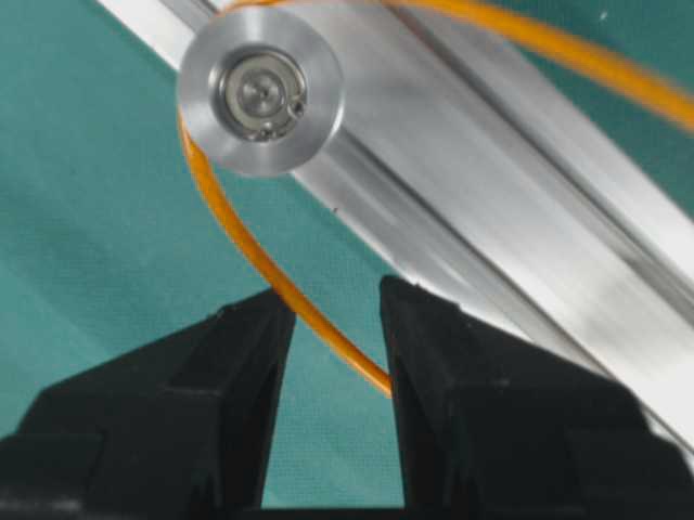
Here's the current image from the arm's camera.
### Please tell me whether the shaft located at <260, 93> or the spot at pixel <398, 103> is farther from the camera.
A) the shaft located at <260, 93> B) the spot at pixel <398, 103>
B

### Please tell me whether the spot at pixel <644, 212> or the spot at pixel <275, 62> is farther from the camera.
A) the spot at pixel <275, 62> B) the spot at pixel <644, 212>
B

### Please tell me whether the spot at pixel <336, 303> or the spot at pixel <363, 131> is farther from the camera.
A) the spot at pixel <336, 303> B) the spot at pixel <363, 131>
A

